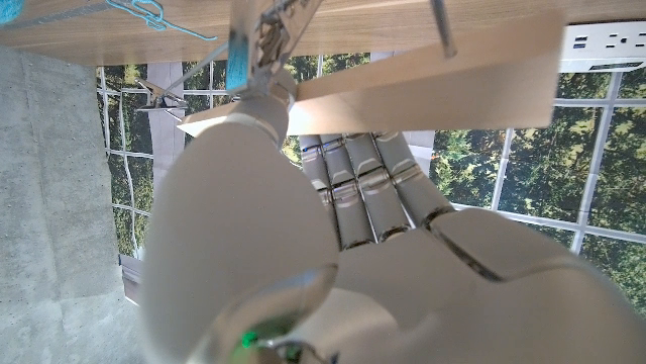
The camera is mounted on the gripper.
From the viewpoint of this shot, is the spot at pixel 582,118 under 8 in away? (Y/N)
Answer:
N
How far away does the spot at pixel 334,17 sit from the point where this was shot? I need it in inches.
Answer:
~14.4 in
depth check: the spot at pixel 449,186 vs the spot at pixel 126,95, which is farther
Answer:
The spot at pixel 126,95
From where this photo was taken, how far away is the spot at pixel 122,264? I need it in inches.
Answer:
~38.3 in
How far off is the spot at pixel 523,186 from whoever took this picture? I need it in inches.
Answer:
~16.9 in
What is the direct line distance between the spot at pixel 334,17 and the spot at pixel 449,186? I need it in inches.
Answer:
~14.6 in
